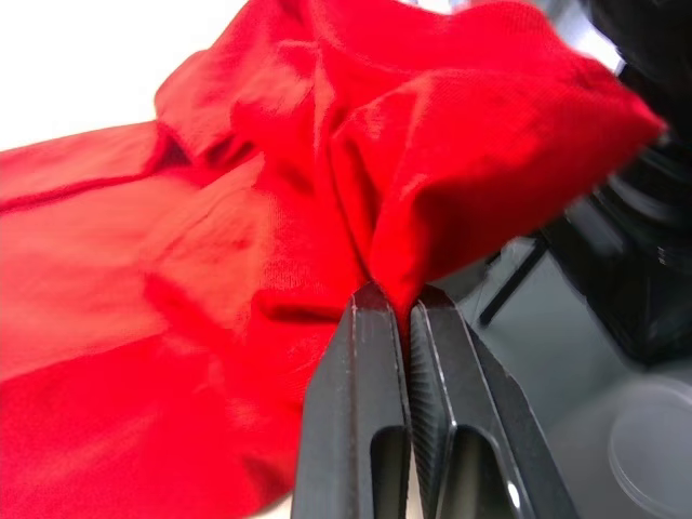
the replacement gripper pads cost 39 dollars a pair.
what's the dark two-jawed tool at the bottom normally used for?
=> it's used for gripping and picking things up.
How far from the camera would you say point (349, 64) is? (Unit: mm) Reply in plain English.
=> The camera is 100mm from point (349, 64).
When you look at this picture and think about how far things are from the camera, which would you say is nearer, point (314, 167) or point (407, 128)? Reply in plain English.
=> Point (407, 128) is closer.
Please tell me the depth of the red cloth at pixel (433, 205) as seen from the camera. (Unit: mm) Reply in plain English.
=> I'd say 74mm.
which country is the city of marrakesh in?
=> morocco
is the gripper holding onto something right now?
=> yes, its jaws are pinching a fold of fabric.
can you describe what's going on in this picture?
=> a dark gripper is pinching a bunch of bright red fabric, with more of it spread out on the left over a white surface. on the right there's some blurry black equipment above a grey area.
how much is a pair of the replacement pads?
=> a pair costs 39 dollars.
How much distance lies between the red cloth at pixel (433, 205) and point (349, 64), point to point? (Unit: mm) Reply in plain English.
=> I'd say 47mm.
